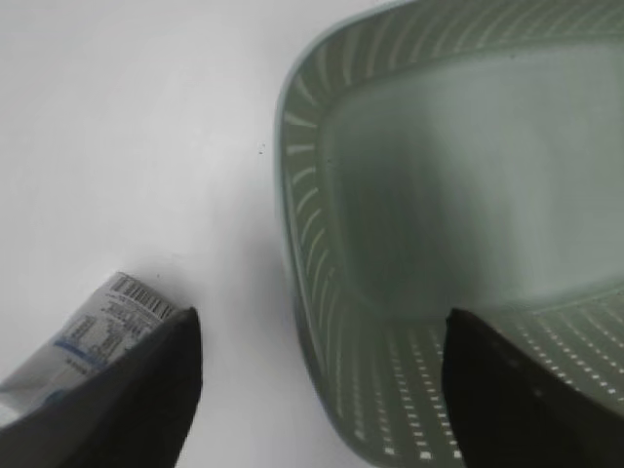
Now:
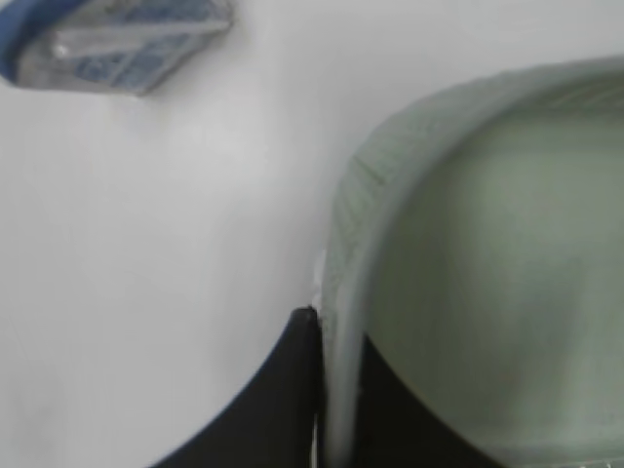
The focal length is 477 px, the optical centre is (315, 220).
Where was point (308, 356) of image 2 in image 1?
on the gripper
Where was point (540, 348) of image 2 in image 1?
out of view
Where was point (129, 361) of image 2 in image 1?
out of view
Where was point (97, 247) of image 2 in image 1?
out of view
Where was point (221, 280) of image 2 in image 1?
out of view
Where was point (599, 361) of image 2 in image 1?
out of view
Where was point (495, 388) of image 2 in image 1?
out of view
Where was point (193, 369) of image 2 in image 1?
out of view
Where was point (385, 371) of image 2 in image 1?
on the gripper
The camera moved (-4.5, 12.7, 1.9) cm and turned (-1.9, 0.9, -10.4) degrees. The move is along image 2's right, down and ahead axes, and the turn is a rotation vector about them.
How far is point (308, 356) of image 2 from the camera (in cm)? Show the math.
Same point in image 1: it moves with the camera, so can't triangulate
Depth ≈ 9.4 cm
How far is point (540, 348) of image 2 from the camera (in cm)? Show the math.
Same point in image 1: out of view, so can't triangulate
Depth ≈ 18.8 cm
